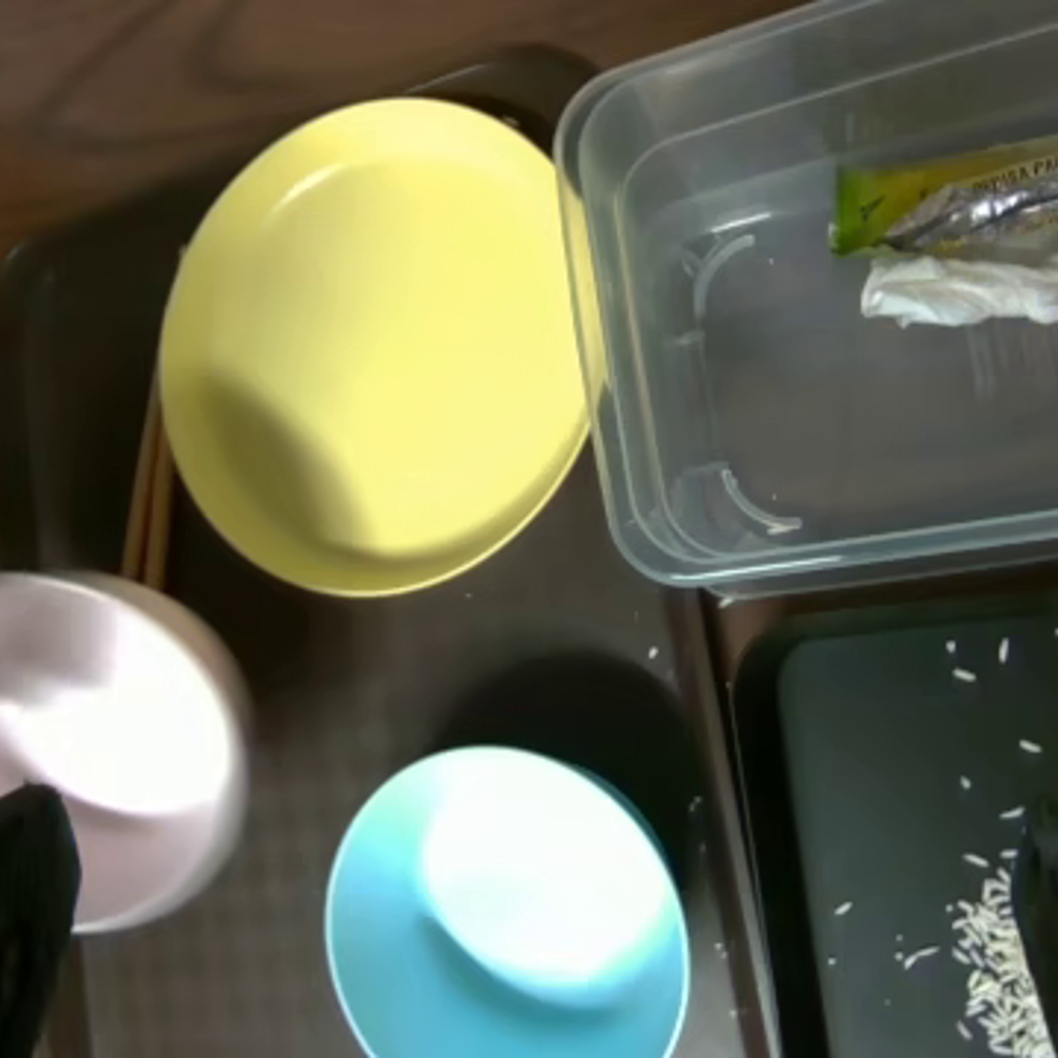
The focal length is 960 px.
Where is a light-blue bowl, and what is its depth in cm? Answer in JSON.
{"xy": [439, 1000], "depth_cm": 32.9}
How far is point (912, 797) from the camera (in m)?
0.30
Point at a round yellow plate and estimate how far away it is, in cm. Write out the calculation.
Pixel: (374, 407)
Edges: (336, 113), (397, 591)
Apparent size = sqrt((397 - 336)**2 + (591 - 113)**2) = 482 px
Physical size ~ 18.5 cm
Depth = focal length * physical size / apparent size = 960 * 18.5 / 482 = 36.8 cm
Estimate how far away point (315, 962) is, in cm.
36.6
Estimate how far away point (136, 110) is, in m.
0.42
